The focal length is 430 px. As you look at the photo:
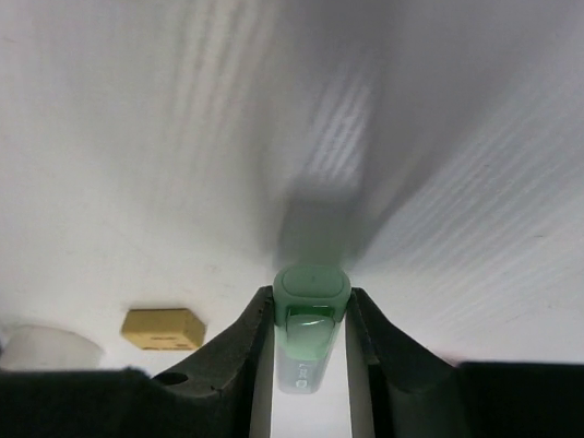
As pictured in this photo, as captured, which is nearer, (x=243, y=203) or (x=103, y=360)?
(x=243, y=203)

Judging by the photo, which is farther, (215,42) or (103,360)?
(103,360)

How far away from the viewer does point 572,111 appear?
9.4cm

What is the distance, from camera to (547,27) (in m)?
0.08

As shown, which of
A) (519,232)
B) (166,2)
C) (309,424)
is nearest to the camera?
(166,2)

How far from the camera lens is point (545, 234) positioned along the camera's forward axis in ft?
0.42

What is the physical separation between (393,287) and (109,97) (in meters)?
0.12

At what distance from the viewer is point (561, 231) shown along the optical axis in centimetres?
12.6

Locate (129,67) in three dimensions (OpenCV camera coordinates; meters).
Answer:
(-0.037, -0.035, 0.101)

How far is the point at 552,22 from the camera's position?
80 mm

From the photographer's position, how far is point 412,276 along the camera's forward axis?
0.513 ft

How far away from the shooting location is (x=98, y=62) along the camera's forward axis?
0.10 meters

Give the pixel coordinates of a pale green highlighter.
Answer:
[311,345]

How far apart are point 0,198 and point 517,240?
171 millimetres

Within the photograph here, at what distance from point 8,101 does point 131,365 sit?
0.686ft

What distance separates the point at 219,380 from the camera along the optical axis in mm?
73

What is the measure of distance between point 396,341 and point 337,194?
48 millimetres

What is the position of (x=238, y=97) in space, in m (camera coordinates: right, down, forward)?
(-0.013, -0.029, 0.104)
